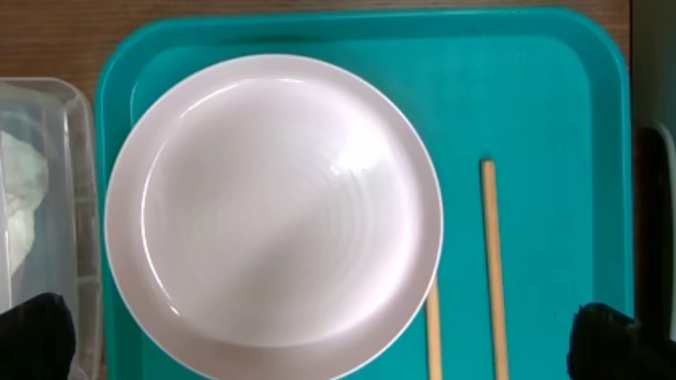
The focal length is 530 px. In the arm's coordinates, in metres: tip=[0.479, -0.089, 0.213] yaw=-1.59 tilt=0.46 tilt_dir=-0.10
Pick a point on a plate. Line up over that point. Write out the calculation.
Plate: pixel (274, 216)
Going straight down, the gripper lands at: (308, 195)
Gap right in the picture ≈ -0.020 m
Gap up in the picture ≈ -0.012 m
Picture right, in the arm's axes = (cos(yaw), sin(yaw)) = (cos(-1.59), sin(-1.59)) = (-0.019, -1.000)
Picture up, in the arm's axes = (-sin(yaw), cos(yaw)) = (1.000, -0.019)
Move = gap right * picture right + gap up * picture up = -0.020 * (-0.019, -1.000) + (-0.012) * (1.000, -0.019) = (-0.012, 0.020) m
New position = tip + move = (0.479, -0.089) + (-0.012, 0.020) = (0.467, -0.069) m
Length of the move = sqrt((-0.012)^2 + 0.020^2) = 0.023 m
Lined up already (within 0.02 m)? 0.023 >= 0.02, so no
